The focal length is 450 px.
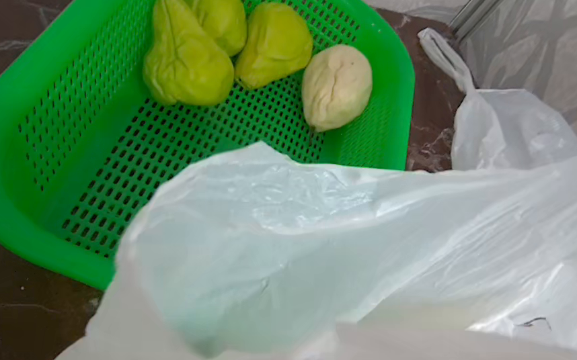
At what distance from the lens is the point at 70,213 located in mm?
354

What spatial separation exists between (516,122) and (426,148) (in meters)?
0.135

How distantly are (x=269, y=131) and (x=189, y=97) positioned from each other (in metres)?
0.100

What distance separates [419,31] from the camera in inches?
28.67

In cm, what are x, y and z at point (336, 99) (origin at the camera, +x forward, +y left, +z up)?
(47.1, -5.3, 7.6)

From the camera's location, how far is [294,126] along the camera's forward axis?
493 mm

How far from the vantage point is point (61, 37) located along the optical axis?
1.024ft

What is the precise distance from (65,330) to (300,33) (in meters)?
0.318

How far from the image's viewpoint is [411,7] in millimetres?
774

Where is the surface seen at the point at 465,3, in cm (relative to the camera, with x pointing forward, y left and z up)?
(80.8, -32.5, 30.0)

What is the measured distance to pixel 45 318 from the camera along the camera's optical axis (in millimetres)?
318

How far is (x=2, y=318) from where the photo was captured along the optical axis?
30.9 centimetres

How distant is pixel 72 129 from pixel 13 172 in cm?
7.9

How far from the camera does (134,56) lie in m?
0.420

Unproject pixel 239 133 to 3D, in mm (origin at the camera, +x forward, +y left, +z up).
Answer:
(455, 43, 40)

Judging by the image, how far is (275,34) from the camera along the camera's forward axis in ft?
1.507
